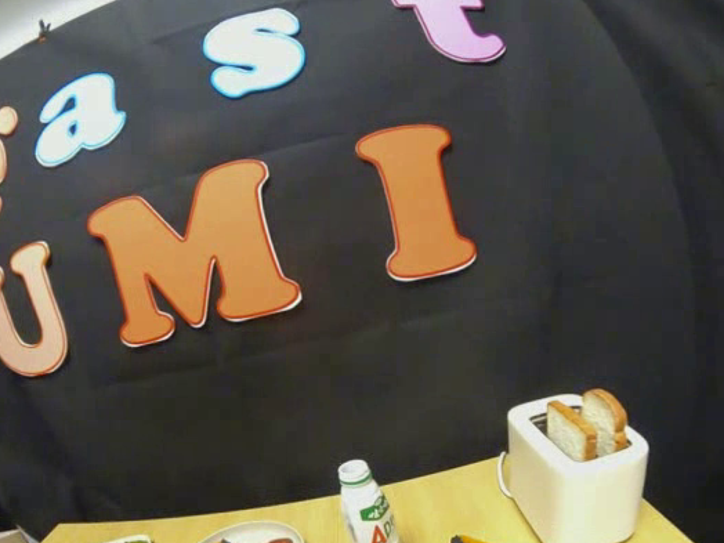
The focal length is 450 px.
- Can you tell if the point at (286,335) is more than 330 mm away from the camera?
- Yes.
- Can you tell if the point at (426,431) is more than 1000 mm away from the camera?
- No.
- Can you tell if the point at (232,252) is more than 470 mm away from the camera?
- Yes.
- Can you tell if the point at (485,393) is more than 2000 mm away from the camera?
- No.
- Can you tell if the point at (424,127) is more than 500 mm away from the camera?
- Yes.
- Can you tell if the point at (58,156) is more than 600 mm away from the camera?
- Yes.
